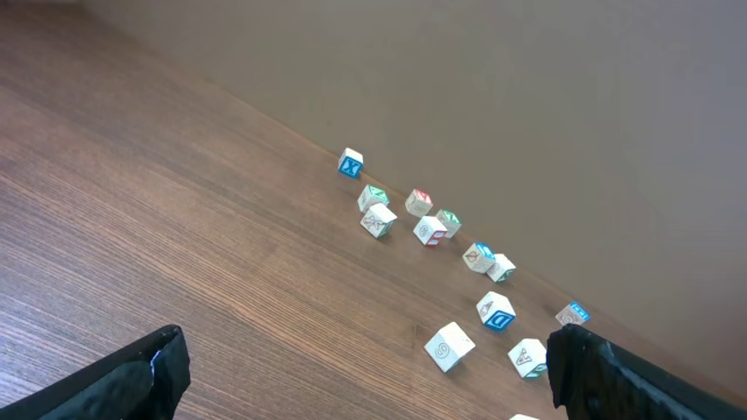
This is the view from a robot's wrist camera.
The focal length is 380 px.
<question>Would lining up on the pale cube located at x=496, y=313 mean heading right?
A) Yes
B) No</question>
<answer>A)</answer>
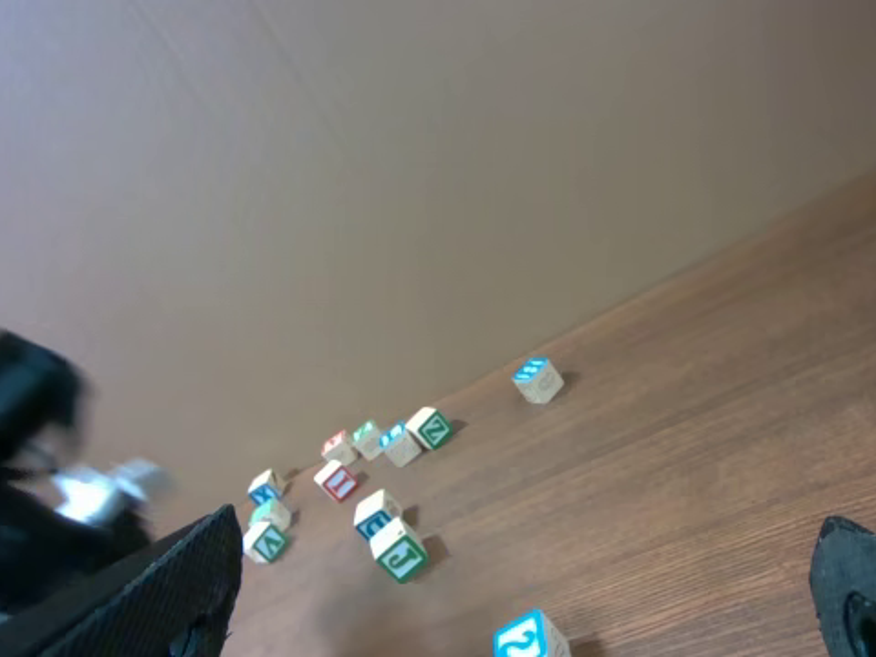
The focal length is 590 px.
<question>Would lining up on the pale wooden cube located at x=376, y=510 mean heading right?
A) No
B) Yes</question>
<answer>A)</answer>
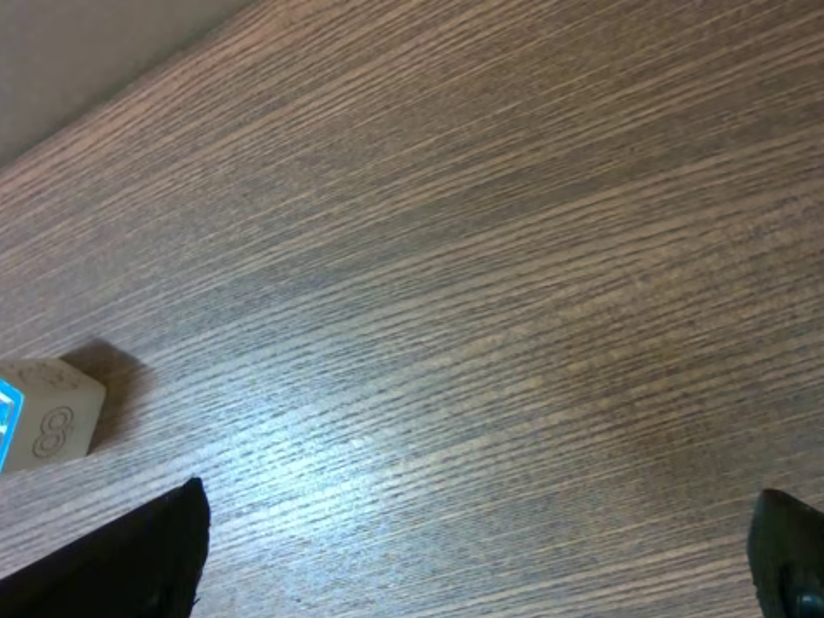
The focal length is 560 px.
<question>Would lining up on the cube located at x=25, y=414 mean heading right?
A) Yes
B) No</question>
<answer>B)</answer>
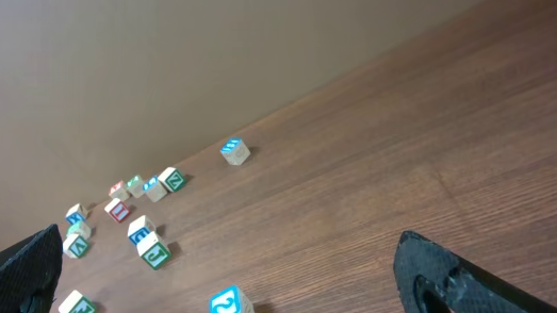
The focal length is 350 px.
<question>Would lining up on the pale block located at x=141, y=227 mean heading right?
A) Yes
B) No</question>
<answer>B)</answer>
